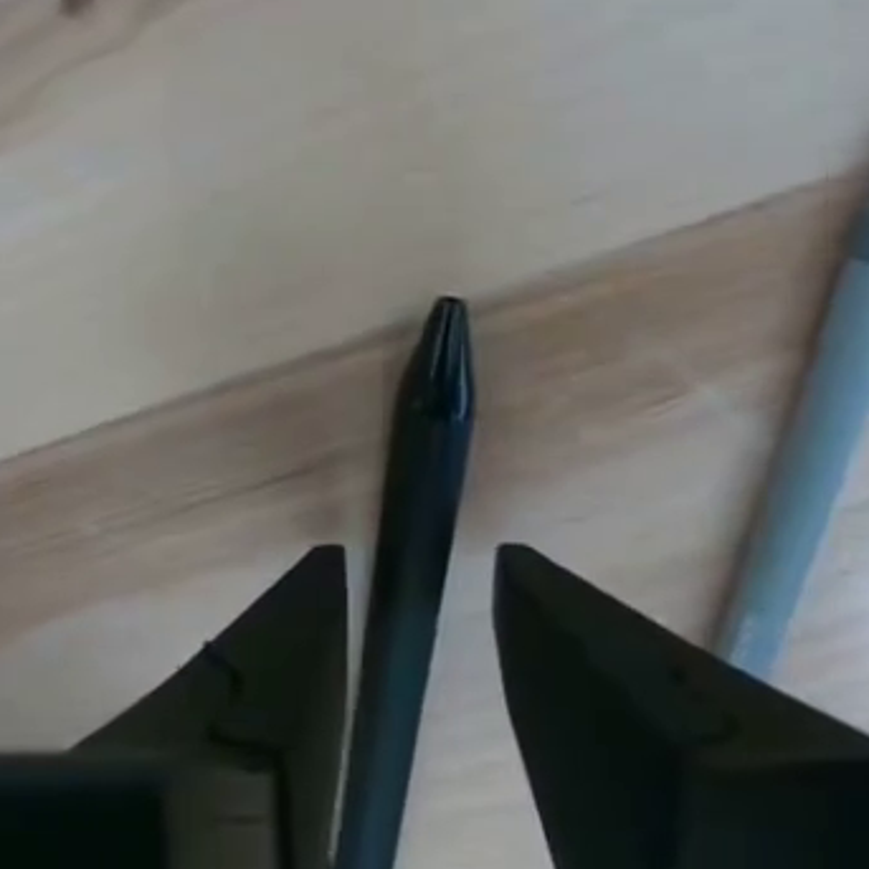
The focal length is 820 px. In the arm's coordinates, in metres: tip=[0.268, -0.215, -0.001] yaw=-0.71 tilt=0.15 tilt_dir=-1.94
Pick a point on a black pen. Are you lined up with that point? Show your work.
Black pen: at (414, 528)
Spot straight below the gripper: (422, 573)
Error right in the picture: about -0.002 m
Error up in the picture: about 0.008 m
Picture right, in the arm's axes = (cos(yaw), sin(yaw)) = (cos(-0.71), sin(-0.71)) = (0.758, -0.652)
Picture up, in the arm's axes = (-sin(yaw), cos(yaw)) = (0.652, 0.758)
Move = error right * picture right + error up * picture up = -0.002 * (0.758, -0.652) + 0.008 * (0.652, 0.758) = (0.004, 0.007) m
Goal = tip + move = (0.268, -0.215) + (0.004, 0.007) = (0.272, -0.208) m
Length of the move = sqrt(0.004^2 + 0.007^2) = 0.008 m
Lined up (within 0.02 m)? 0.008 < 0.02, so yes
